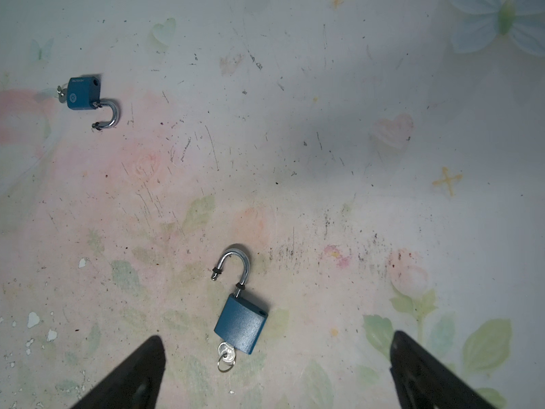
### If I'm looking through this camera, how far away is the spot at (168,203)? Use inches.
Close to 10.7 in.

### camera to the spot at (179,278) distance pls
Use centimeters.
Estimated at 26.1 cm.

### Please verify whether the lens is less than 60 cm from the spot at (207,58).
yes

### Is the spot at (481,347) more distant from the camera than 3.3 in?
yes

